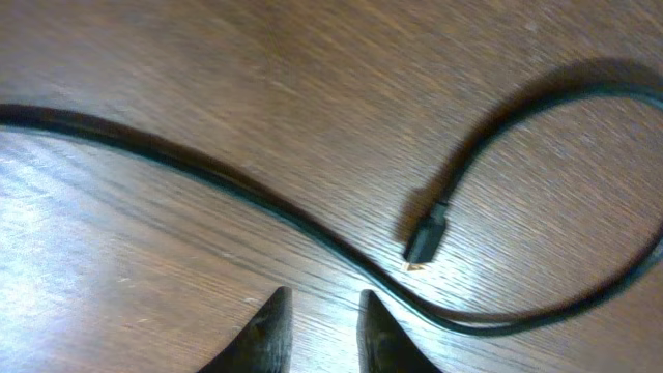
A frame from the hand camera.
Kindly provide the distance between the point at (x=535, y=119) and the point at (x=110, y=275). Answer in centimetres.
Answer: 19.6
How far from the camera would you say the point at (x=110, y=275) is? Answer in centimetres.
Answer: 15.5
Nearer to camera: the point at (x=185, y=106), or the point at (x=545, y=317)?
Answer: point at (x=185, y=106)
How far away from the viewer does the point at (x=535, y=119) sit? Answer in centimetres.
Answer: 13.0
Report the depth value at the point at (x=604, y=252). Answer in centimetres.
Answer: 16.3
